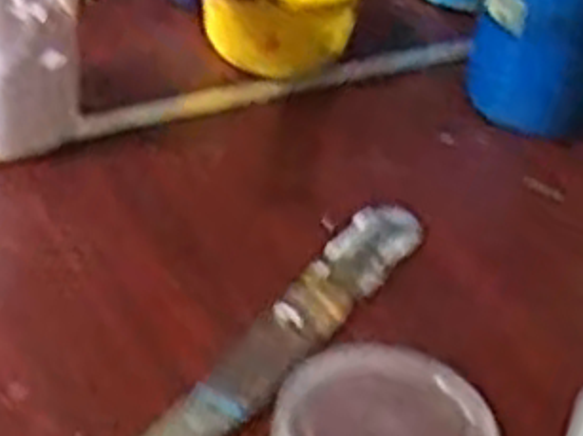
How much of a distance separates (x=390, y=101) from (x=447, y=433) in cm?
28.9

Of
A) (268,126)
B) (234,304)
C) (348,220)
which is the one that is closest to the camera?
(234,304)

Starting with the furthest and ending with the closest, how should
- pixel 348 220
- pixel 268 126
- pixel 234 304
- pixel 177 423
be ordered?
pixel 268 126
pixel 348 220
pixel 234 304
pixel 177 423

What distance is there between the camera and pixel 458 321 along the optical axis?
677 millimetres

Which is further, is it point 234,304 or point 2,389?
point 234,304

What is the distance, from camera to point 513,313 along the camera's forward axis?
692 mm

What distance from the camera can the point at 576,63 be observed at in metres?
0.776

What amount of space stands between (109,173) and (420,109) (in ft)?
0.681

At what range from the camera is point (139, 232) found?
26.68 inches

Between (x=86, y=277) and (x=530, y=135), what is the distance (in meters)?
0.307

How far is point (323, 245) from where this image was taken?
26.74 inches

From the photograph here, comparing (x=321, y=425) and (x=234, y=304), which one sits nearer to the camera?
(x=321, y=425)

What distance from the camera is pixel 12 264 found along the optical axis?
0.644 m

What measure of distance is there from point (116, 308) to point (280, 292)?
0.084 m

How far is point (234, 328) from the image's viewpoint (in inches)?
24.41

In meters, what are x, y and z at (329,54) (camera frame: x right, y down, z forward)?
(0.024, -0.105, 0.798)

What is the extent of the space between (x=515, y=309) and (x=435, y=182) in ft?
0.300

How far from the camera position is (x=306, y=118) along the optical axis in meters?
0.758

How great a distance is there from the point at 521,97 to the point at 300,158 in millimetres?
154

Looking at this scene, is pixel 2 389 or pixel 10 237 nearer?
pixel 2 389

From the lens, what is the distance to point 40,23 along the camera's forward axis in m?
0.665

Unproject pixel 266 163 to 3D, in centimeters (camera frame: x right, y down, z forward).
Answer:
(-1.5, -3.2, 73.7)

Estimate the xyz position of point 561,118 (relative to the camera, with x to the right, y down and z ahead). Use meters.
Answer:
(0.171, -0.064, 0.810)
